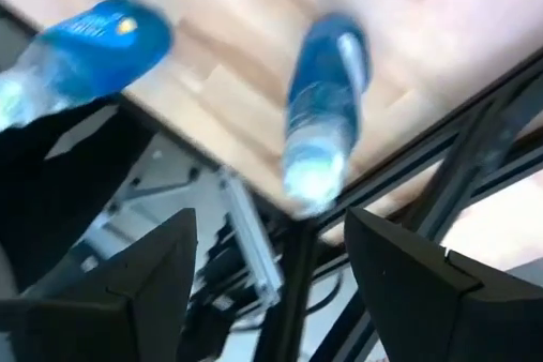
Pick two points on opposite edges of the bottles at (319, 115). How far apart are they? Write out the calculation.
Actual size ≈ 3.6 cm
Endpoints: (289, 109), (358, 123)
Size in pixels = √((358 - 289)² + (123 - 109)²) = 70 px
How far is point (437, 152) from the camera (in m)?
0.28
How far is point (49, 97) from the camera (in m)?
0.21
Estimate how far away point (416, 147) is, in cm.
29.1
